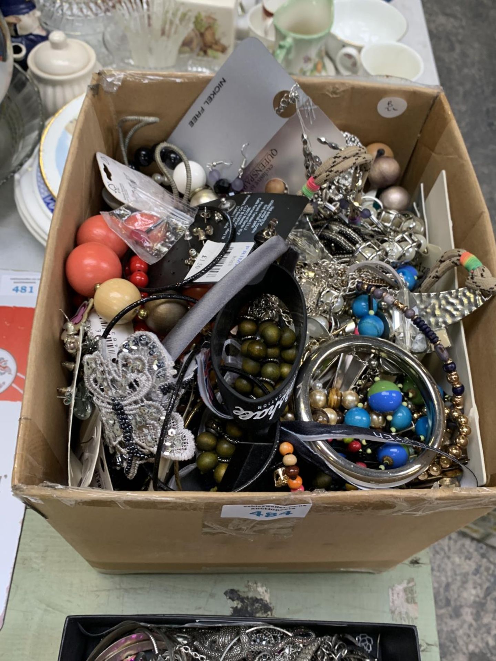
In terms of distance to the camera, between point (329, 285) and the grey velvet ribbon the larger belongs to point (329, 285).
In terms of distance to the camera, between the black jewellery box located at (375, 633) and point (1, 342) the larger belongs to point (1, 342).
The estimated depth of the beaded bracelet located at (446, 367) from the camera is 44.7 centimetres.
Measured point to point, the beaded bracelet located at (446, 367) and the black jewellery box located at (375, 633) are 15.2 centimetres apart.
